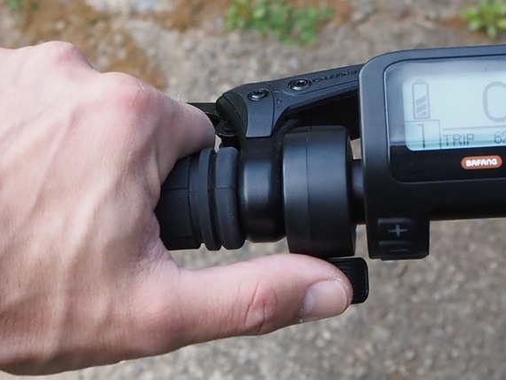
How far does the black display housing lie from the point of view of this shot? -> Looking through the camera, the black display housing is about 35.9 cm away.
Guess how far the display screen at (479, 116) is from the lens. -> In camera coordinates, the display screen at (479, 116) has a depth of 36.0 cm.
